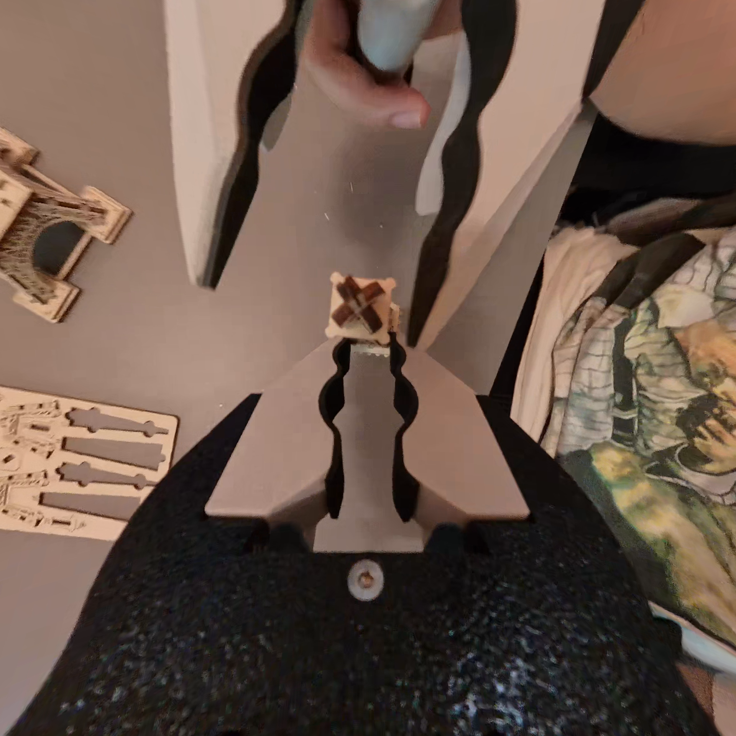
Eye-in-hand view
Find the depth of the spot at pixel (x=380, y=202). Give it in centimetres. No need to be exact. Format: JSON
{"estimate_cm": 22}
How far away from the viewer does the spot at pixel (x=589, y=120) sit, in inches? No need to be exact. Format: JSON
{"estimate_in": 9}
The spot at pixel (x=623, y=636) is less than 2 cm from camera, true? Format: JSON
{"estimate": false}
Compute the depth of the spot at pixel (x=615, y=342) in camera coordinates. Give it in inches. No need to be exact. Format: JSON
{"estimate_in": 10}
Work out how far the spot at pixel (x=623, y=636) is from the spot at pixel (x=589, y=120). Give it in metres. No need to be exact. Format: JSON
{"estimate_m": 0.31}
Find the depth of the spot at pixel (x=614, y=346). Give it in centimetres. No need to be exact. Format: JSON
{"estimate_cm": 25}
